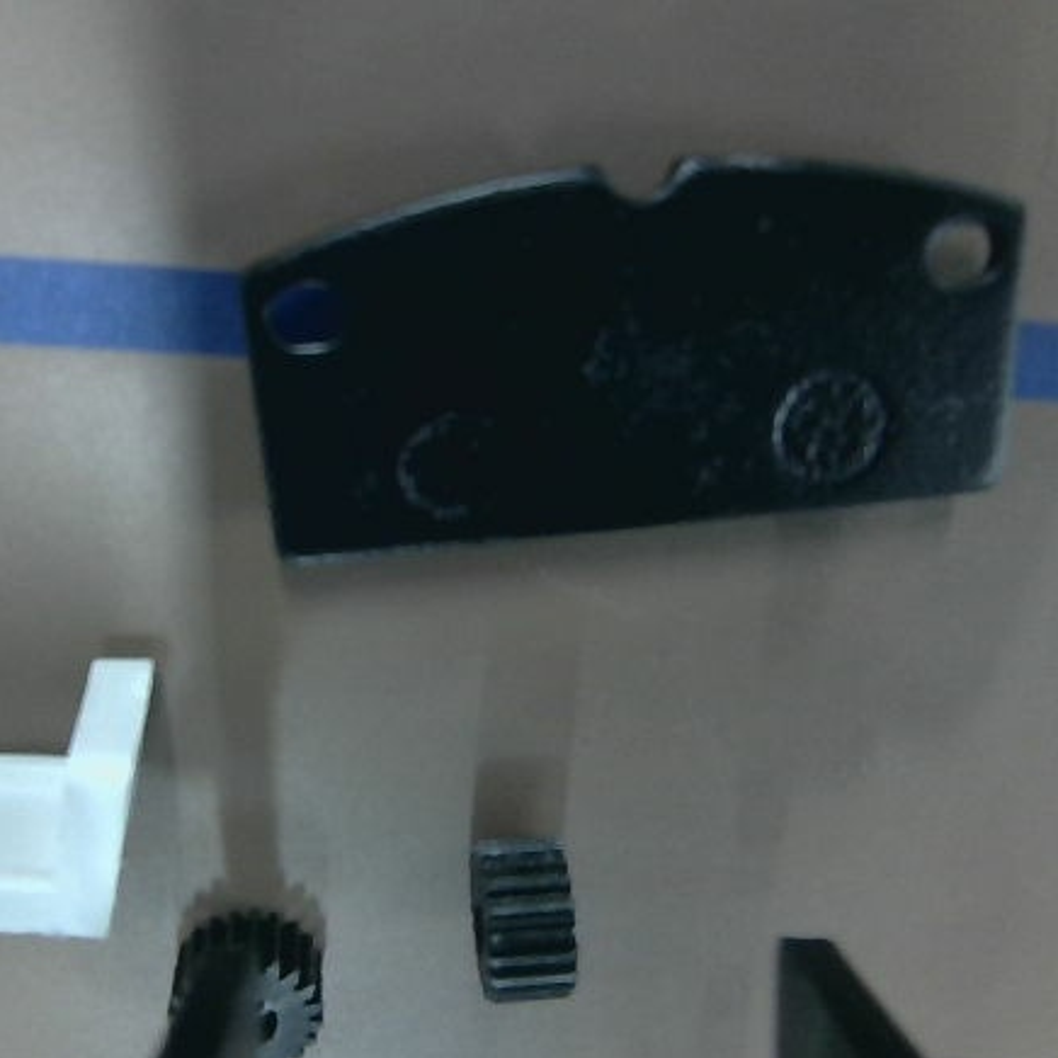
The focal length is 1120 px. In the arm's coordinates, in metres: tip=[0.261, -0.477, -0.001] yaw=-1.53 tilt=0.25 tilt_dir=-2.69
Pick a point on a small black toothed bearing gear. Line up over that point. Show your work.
Small black toothed bearing gear: pixel (520, 879)
Where the gripper would land: (513, 990)
Offset right in the image ≈ 0.001 m
Offset up in the image ≈ 0.019 m
Image right, in the arm's axes = (cos(yaw), sin(yaw)) = (cos(-1.53), sin(-1.53)) = (0.041, -0.999)
Image up, in the arm's axes = (-sin(yaw), cos(yaw)) = (0.999, 0.041)
Move = offset right × image right + offset up × image up = 0.001 × (0.041, -0.999) + 0.019 × (0.999, 0.041) = (0.019, 0.000) m
Target = tip + move = (0.261, -0.477) + (0.019, 0.000) = (0.280, -0.477) m
Distance to move = √(0.019² + 0.000²) = 0.019 m
Lined up before the move (within 0.02 m)? 0.019 < 0.02, so yes
